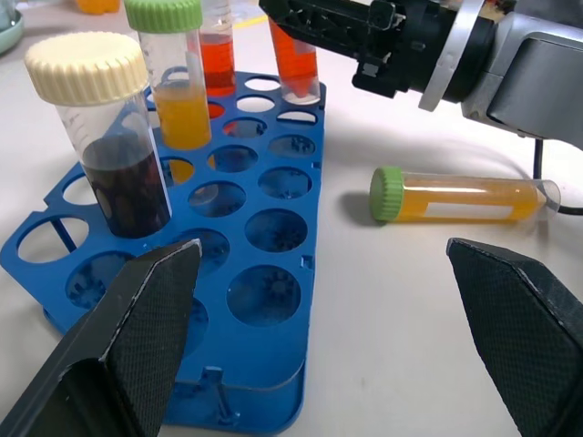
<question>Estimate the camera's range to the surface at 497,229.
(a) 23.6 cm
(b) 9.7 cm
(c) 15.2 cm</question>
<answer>a</answer>
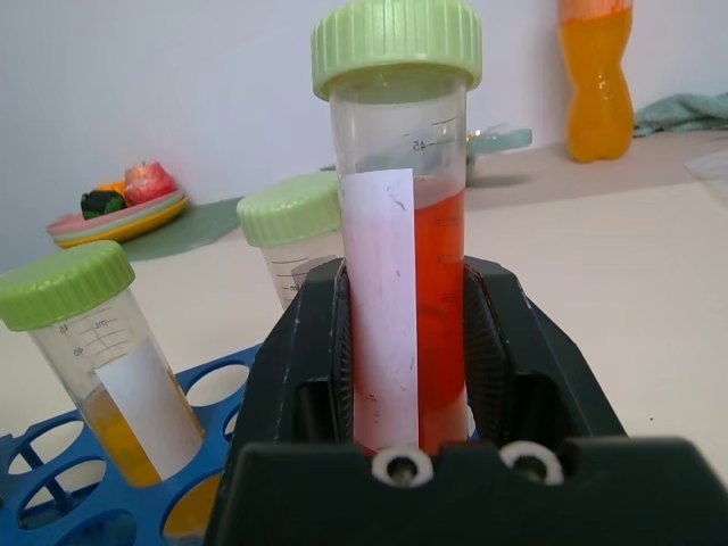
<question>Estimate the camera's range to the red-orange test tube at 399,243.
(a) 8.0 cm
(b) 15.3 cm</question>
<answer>a</answer>
